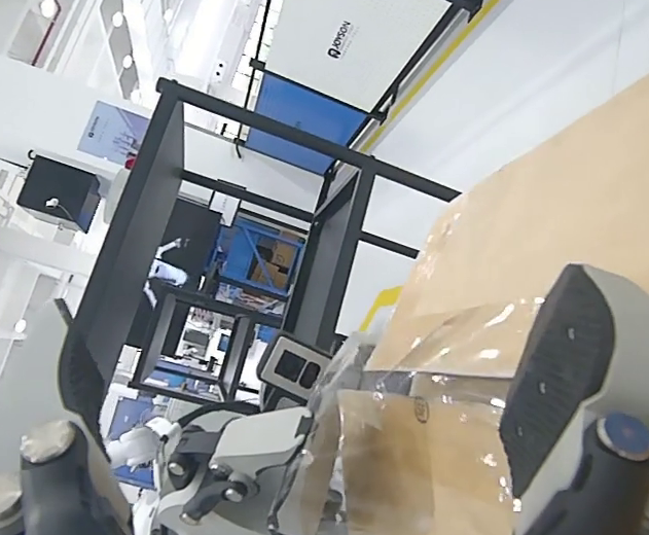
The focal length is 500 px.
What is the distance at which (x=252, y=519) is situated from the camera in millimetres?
307

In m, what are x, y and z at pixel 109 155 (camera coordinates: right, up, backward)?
(-1.518, 0.751, -3.539)

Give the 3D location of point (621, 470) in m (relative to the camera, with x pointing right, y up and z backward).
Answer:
(0.042, -0.029, -0.068)

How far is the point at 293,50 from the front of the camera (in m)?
2.982

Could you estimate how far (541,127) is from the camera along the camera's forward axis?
168.5 centimetres

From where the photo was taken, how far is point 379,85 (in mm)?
3171

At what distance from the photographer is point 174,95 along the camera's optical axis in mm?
757

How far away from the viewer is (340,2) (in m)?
2.607

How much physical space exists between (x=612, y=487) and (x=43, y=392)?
96mm

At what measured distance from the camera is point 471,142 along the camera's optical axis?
215.3cm

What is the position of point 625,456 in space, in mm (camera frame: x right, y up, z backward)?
(43, -27, -68)

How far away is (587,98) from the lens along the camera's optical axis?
1494 mm

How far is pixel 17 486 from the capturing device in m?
0.080
